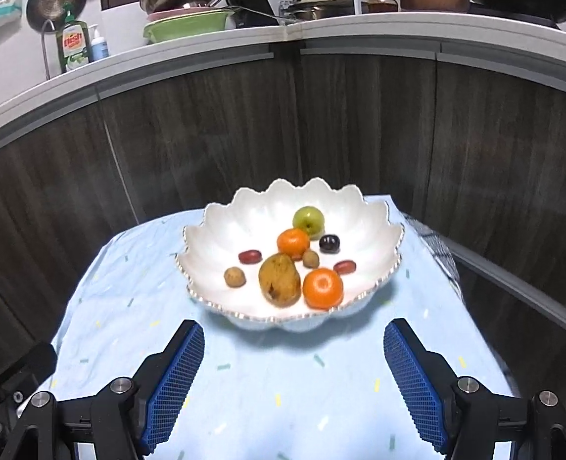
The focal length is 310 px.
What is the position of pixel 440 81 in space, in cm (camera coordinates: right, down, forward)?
(23.9, -23.0, 38.2)

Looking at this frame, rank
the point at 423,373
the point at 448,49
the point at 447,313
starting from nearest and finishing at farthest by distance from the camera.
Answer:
the point at 423,373 → the point at 447,313 → the point at 448,49

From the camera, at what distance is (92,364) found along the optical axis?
0.30m

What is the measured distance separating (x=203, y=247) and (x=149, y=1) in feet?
2.79

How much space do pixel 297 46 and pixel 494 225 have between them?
1.834 ft

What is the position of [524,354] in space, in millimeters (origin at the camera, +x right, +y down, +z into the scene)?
(450, 230, 398)

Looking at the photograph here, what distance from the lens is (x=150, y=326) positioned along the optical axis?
0.35 meters

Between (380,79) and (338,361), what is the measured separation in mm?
461

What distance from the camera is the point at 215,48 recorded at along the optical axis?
52.6 cm

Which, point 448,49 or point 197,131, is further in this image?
point 197,131

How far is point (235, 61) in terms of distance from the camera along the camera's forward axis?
58.2 centimetres

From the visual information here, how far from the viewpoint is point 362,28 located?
0.43m

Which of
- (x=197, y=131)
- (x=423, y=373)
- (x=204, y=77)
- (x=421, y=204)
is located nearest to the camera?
(x=423, y=373)

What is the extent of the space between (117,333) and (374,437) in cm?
32.6

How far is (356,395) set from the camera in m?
0.25

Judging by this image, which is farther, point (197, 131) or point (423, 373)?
point (197, 131)

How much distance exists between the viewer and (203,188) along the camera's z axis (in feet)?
2.21

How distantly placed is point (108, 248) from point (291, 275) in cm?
36.6

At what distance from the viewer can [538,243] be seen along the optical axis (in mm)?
336

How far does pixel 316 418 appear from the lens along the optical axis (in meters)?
0.24

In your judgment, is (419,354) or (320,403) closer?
(419,354)

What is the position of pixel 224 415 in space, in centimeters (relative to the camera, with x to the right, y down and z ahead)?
(-5.7, 17.6, 24.7)

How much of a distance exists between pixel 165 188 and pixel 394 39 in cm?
53.4
